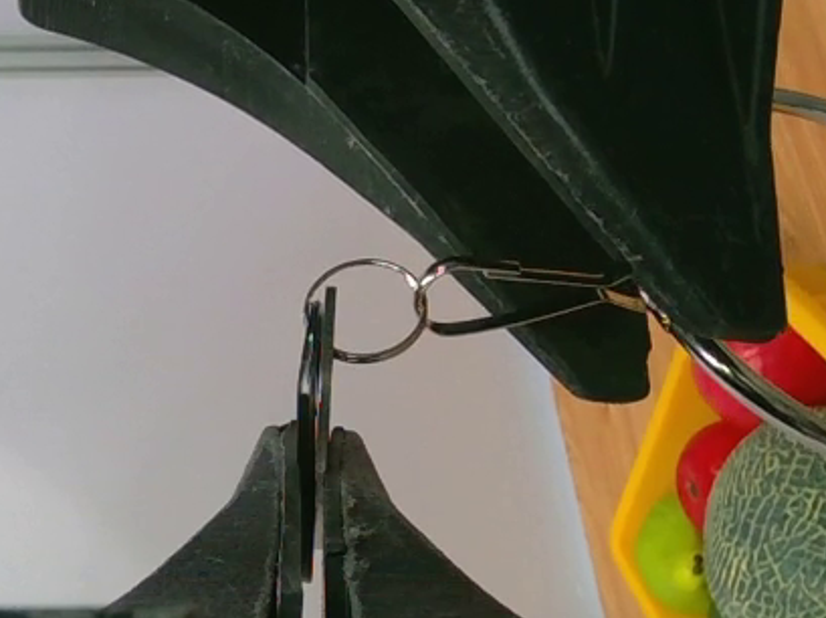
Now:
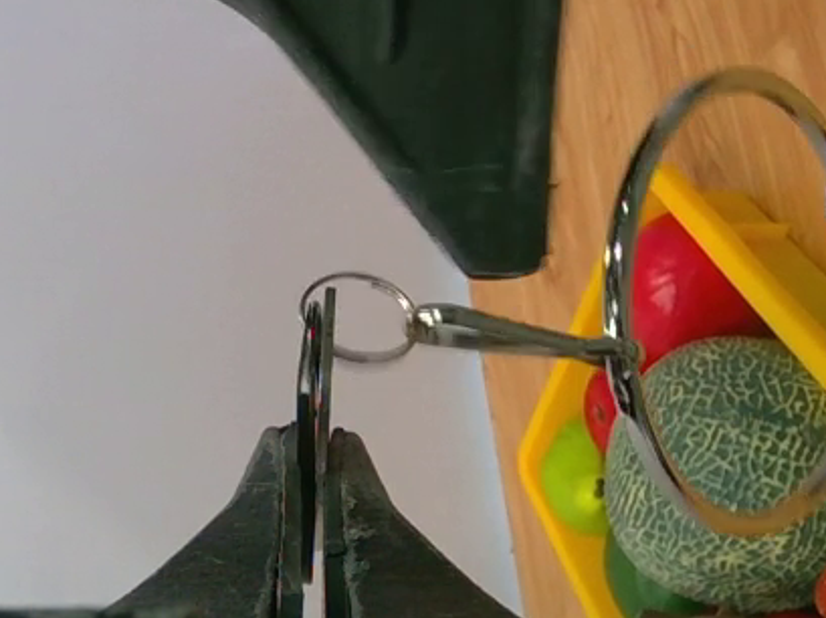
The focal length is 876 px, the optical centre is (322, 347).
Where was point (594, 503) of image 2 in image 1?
[694, 580]
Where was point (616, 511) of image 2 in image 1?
[719, 585]
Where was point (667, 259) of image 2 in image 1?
hidden
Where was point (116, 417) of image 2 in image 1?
[206, 506]
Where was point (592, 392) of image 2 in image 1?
[684, 467]
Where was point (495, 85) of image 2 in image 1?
moved
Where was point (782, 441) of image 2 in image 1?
out of view
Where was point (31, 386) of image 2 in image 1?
[125, 478]
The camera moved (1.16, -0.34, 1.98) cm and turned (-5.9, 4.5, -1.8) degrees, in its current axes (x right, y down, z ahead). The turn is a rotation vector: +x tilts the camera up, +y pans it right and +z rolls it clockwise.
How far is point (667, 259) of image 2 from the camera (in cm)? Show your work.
In image 1: hidden, so can't triangulate
Depth ≈ 43.2 cm
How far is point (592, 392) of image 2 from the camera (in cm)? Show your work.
In image 1: (684, 467)
Lens distortion: small
Without the rotation = (684, 467) rotated by (5.9, -4.5, 1.8) degrees = (601, 384)
Parallax in x = 601 − 592 = 9 px, too small to triangulate
Depth ≈ 49.3 cm
